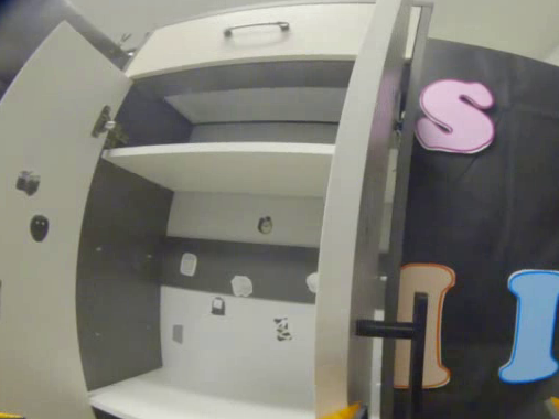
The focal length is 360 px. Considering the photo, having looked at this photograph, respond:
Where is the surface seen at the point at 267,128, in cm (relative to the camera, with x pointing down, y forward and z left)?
(-19.9, 77.6, 3.9)

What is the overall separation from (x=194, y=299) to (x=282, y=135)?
0.45 metres

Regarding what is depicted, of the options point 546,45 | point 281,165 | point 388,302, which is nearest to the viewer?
point 388,302

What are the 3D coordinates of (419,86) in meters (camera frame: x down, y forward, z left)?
(-0.186, 0.411, -0.162)

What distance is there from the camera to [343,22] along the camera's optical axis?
481mm

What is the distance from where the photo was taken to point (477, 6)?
4.563 ft

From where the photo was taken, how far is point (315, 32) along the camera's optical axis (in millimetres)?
487

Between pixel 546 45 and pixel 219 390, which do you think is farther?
pixel 546 45

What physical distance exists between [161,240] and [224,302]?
0.22m

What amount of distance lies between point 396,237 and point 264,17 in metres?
0.47

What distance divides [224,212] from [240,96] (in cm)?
28.9

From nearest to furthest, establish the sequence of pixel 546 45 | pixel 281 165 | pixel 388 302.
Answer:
pixel 388 302 → pixel 281 165 → pixel 546 45

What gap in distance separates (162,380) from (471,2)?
2.12 m

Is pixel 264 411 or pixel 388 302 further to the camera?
pixel 264 411

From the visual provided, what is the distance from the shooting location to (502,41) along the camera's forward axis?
1588mm

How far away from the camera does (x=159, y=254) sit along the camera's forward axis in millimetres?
793

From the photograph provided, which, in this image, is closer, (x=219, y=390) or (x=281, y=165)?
(x=281, y=165)

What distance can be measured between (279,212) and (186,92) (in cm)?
35.0

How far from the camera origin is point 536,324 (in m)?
0.58

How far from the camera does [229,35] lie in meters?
0.54

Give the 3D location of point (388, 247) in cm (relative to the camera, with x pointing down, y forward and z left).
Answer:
(4.6, 36.4, -11.7)

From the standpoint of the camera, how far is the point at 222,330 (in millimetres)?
759

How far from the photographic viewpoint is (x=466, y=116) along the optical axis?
28.21 inches
